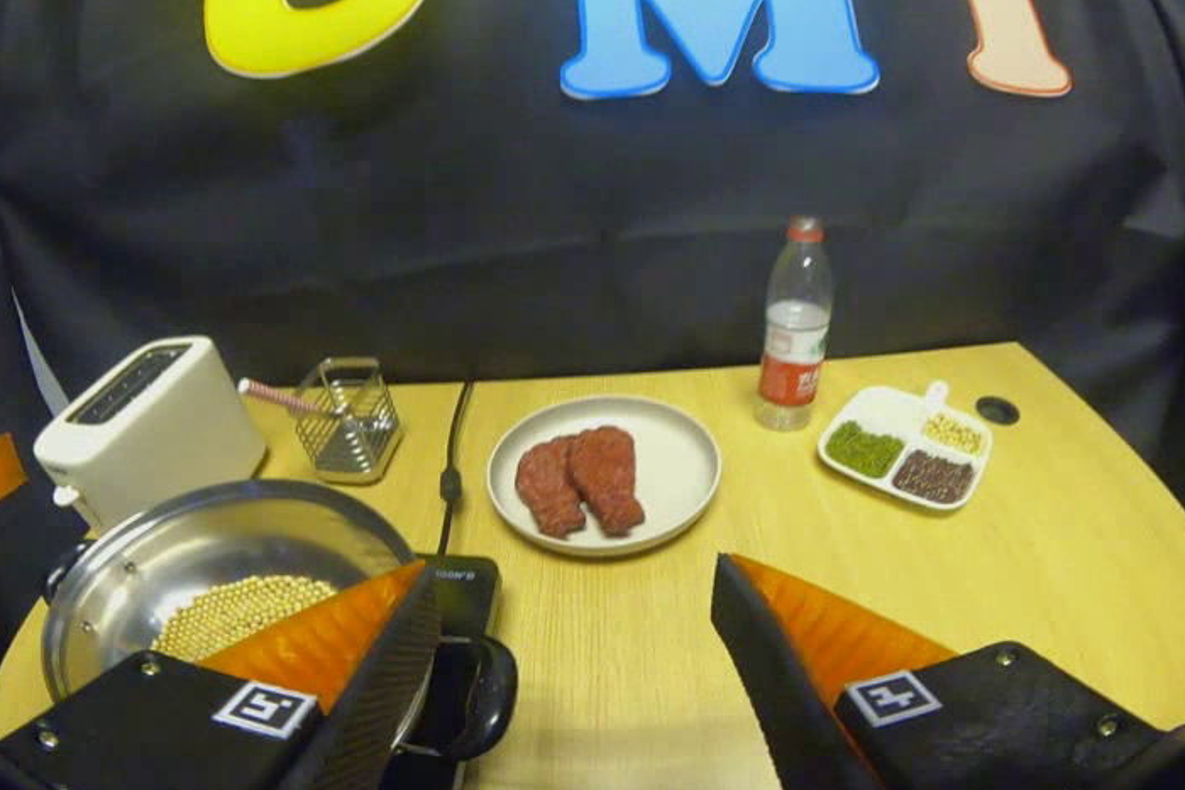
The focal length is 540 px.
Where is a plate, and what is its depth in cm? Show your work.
Location: (676, 452)
Edges: (486, 476), (718, 476)
Apparent size = 718 - 486 = 232 px
Actual size ≈ 20.5 cm
Depth = focal length × actual size / apparent size = 540 × 20.5 / 232 = 47.7 cm
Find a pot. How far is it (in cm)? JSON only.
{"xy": [248, 528], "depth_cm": 31.8}
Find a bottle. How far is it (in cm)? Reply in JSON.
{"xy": [798, 300], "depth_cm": 45.4}
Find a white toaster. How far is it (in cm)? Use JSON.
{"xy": [149, 440], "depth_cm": 34.1}
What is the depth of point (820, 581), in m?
0.337
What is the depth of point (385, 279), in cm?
59.9
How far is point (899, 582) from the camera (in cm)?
31.3
